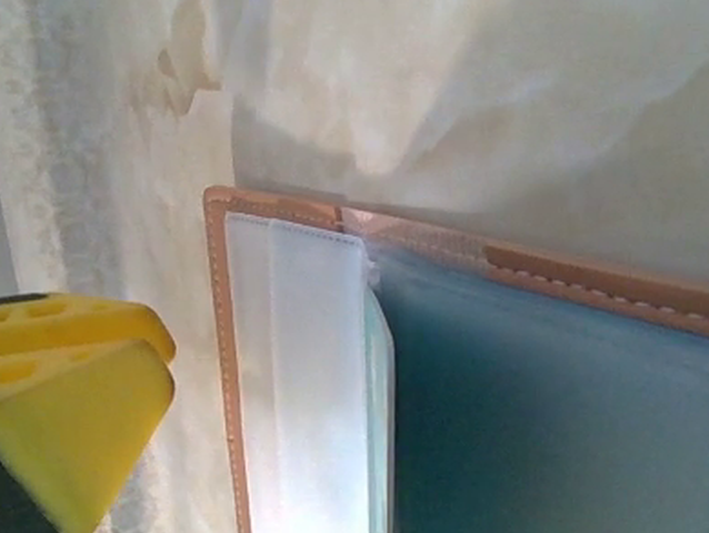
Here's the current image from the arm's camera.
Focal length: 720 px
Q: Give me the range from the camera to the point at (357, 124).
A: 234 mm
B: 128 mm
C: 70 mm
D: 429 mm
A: B: 128 mm
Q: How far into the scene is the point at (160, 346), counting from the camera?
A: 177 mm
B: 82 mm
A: A: 177 mm
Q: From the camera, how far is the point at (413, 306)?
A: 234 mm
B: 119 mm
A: B: 119 mm
